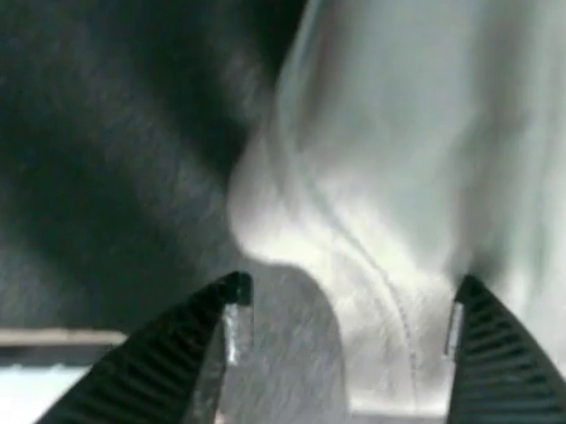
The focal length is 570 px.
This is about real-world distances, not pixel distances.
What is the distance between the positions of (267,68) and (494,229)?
0.061 m

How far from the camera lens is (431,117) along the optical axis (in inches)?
4.62

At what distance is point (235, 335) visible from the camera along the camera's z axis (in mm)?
122

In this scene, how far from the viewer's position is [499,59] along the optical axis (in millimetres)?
110

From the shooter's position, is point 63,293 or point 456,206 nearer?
point 456,206

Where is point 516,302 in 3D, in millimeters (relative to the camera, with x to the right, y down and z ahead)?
(54, 21, 135)

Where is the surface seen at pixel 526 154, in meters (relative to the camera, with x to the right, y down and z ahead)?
(0.049, -0.012, 0.118)

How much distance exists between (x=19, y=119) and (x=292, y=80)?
0.220 ft

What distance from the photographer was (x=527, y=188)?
4.78 inches

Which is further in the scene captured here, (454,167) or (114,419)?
(454,167)

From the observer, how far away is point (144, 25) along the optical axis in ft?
0.395

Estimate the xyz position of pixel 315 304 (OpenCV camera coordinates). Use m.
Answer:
(0.009, 0.026, 0.160)

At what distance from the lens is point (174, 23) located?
0.392 feet

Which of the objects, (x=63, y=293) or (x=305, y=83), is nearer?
(x=305, y=83)

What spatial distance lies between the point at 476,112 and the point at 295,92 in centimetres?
3.7

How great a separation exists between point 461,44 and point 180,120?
6.3 centimetres

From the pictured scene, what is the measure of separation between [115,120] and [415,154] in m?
0.069

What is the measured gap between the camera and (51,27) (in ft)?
0.399

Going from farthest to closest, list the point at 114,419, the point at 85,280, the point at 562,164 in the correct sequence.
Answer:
1. the point at 85,280
2. the point at 562,164
3. the point at 114,419

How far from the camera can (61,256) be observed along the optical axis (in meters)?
0.159

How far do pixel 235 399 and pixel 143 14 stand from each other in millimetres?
124

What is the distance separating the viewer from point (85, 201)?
14.8 centimetres

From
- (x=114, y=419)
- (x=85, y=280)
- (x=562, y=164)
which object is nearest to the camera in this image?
(x=114, y=419)
